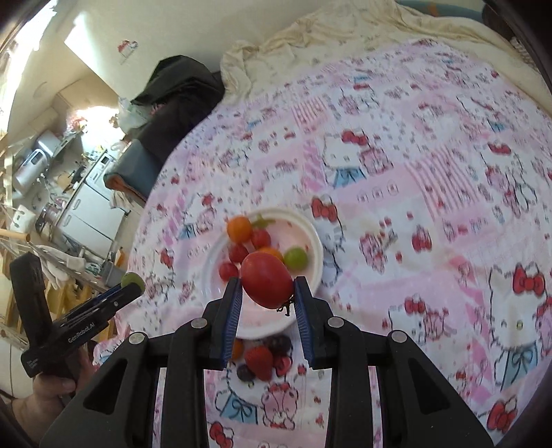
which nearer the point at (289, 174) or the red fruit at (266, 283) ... the red fruit at (266, 283)
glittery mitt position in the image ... not in view
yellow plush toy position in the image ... not in view
